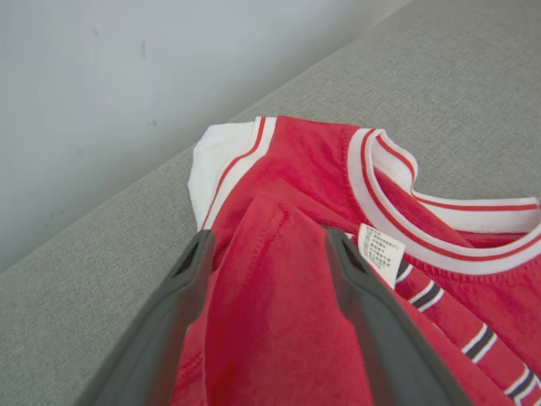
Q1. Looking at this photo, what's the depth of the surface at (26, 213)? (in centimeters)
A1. 31.7 cm from the camera.

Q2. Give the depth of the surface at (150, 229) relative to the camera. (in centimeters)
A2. About 18.5 cm from the camera.

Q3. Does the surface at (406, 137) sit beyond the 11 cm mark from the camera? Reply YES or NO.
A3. YES

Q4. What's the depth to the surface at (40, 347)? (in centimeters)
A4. Maybe 15.4 cm.

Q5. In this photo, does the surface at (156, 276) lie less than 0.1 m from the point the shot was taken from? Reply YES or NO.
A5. NO

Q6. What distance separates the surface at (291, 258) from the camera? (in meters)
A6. It's roughly 0.156 m from the lens.

